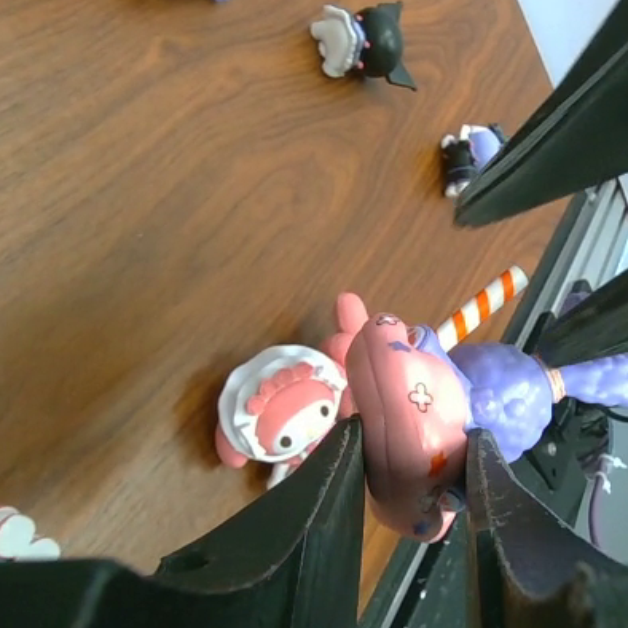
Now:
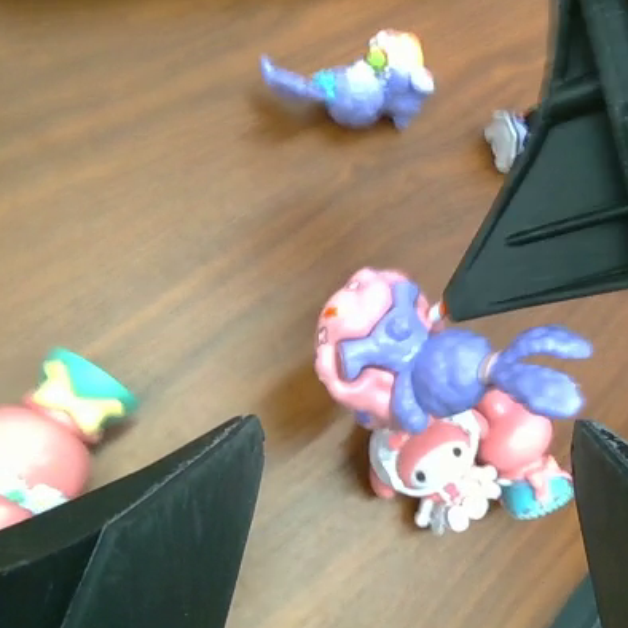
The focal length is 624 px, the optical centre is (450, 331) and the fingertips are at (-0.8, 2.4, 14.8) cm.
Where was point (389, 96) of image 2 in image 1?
out of view
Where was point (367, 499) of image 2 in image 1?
[210, 468]
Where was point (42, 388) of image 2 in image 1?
out of view
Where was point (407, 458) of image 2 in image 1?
[270, 421]
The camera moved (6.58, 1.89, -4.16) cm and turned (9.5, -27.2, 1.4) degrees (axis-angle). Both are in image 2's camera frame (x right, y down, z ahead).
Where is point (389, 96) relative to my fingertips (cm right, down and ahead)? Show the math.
Same point in image 1: out of view, so can't triangulate
Depth by eye ≈ 33.5 cm
Right of the camera = (x - centre x) · depth / focal length = (389 - 450) · 33.5 / 624 = -3.3 cm
Down from the camera = (y - centre y) · depth / focal length = (96 - 331) · 33.5 / 624 = -12.6 cm
From the fingertips = (right, down, depth) - fingertips = (-3.3, -12.6, 33.5) - (-0.8, 2.4, 14.8) = (-2.5, -15.0, 18.7) cm
Between the fingers? no
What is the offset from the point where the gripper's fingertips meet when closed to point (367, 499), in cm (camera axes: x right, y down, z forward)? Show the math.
Same point in image 1: (210, 468)
Lens distortion: small
With the camera's turn undone = (210, 468) rotated by (-9.5, 27.2, -1.4) degrees = (519, 573)
Parallax in x = 519 - 367 = 152 px
Pixels from centre = 519 - 450 = 69 px
Depth = (focal length · move right - pixels from centre · move ahead) / parallax = (624 · 6.58 - 69 · (-4.16)) / 152 = (4105.92 - (-287.04)) / 152 = 4392.96 / 152 = 28.9 cm
Right of the camera = (x - centre x) · depth / focal length = (367 - 450) · 28.9 / 624 = -3.8 cm
Down from the camera = (y - centre y) · depth / focal length = (499 - 331) · 28.9 / 624 = 7.8 cm
From the fingertips = (right, down, depth) - fingertips = (-3.8, 7.8, 28.9) - (-0.8, 2.4, 14.8) = (-3.0, 5.4, 14.1) cm
Between the fingers? no
